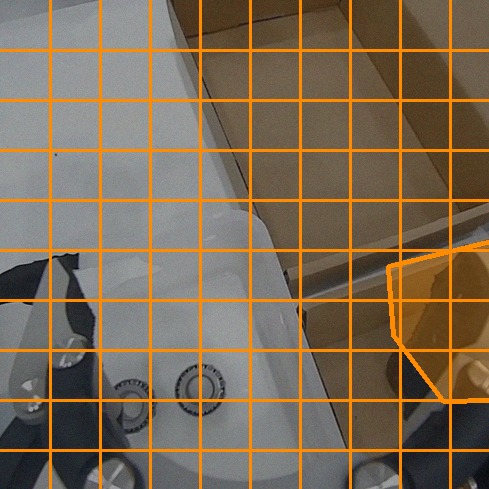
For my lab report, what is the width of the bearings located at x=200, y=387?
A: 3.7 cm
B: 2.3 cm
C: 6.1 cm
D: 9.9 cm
A: 3.7 cm
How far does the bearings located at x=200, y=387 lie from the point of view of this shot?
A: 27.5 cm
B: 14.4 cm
A: 27.5 cm
